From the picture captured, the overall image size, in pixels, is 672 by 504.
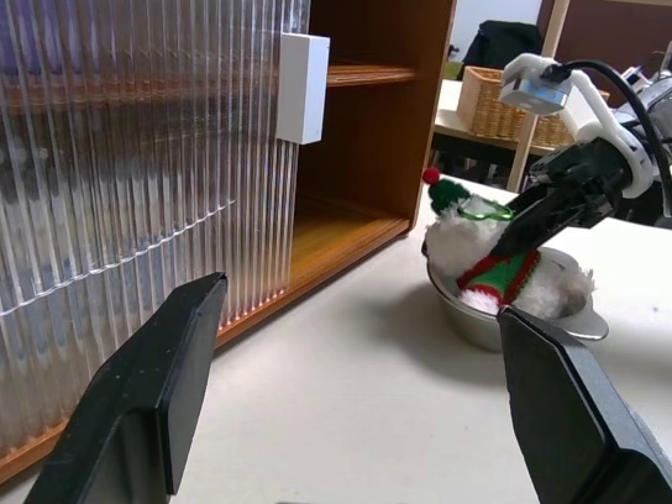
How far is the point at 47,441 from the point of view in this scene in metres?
0.218

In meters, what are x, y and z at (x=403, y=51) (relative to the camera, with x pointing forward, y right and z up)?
(0.460, 0.063, 0.188)

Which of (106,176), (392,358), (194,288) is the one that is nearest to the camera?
(194,288)

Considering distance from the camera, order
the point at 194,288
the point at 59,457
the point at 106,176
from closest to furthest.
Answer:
the point at 59,457 < the point at 194,288 < the point at 106,176

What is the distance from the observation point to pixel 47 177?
189 millimetres

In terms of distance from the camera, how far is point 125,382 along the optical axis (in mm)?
70

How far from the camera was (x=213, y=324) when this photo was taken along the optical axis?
99 millimetres

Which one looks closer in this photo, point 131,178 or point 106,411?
point 106,411

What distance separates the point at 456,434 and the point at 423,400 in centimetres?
3.0

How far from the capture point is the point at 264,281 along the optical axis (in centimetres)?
33.4

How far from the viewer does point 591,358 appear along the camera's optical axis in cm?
8.4

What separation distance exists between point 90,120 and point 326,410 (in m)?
0.194

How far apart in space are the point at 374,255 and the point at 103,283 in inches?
11.68

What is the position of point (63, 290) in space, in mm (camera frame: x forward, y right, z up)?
(210, -118, -17)

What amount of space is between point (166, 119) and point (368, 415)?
194 mm

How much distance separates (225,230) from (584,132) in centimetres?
26.5

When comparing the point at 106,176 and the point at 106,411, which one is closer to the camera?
the point at 106,411

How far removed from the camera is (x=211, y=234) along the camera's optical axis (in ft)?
0.905

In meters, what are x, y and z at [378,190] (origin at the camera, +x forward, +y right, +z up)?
(0.528, 0.046, 0.066)

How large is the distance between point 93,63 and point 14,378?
0.134m

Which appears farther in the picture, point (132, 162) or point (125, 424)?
point (132, 162)

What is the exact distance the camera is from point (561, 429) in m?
0.080

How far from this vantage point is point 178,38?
0.219 m
